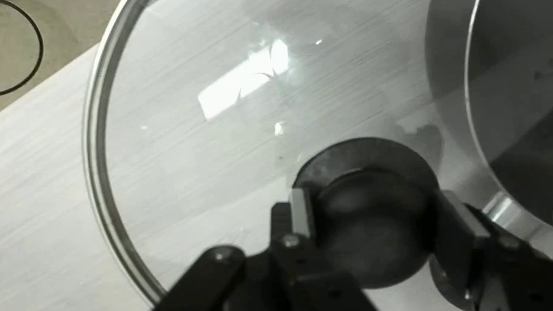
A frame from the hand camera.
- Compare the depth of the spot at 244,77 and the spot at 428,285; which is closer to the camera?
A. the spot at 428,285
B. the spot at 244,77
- B
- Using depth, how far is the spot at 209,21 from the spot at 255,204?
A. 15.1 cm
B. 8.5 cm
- A
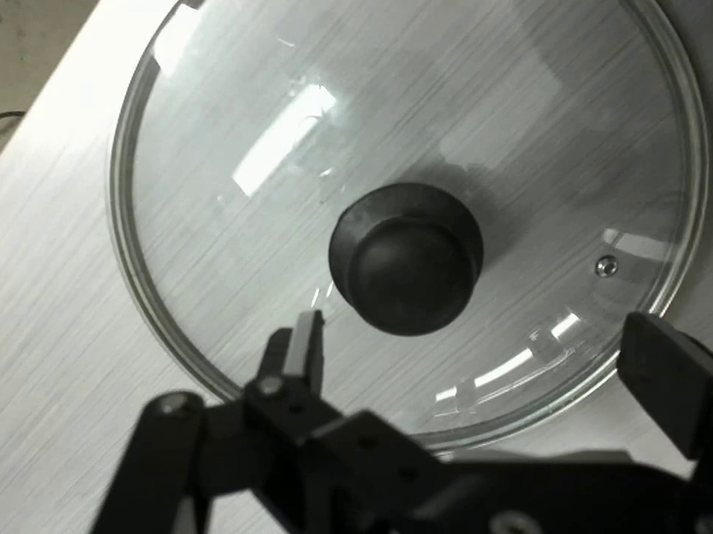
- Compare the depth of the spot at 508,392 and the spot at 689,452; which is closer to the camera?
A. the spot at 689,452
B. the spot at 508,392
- A
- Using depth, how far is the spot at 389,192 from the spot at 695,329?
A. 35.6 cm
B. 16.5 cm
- B
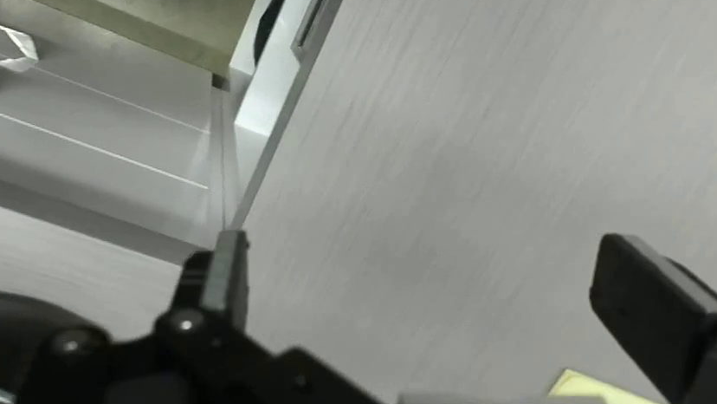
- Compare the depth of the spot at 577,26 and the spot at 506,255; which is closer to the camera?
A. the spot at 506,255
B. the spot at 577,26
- B
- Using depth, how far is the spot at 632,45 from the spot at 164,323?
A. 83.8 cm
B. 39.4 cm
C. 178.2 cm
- B
